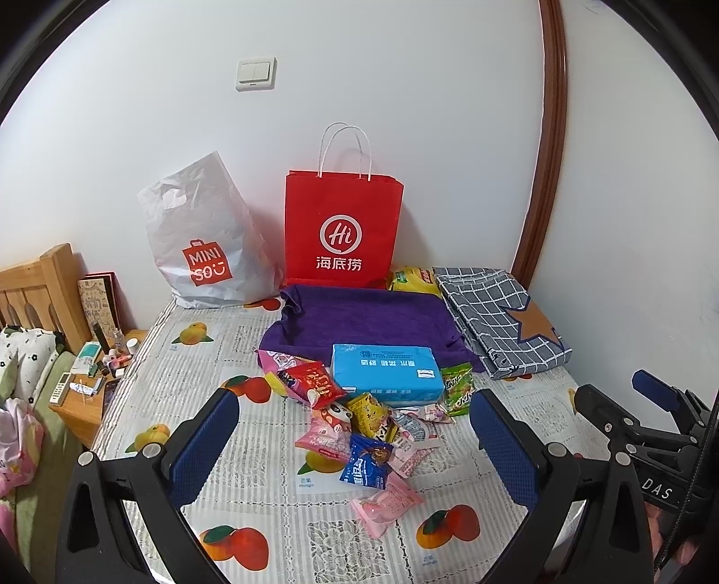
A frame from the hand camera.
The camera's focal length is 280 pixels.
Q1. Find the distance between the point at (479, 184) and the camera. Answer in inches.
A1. 25.0in

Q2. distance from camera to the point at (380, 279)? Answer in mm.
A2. 608mm

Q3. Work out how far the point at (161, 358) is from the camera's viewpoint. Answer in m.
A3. 0.404m

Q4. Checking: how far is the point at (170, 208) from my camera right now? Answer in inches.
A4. 15.1in

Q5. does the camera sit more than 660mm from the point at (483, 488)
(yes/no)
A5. no

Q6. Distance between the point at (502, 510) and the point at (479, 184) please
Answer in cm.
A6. 72.8cm

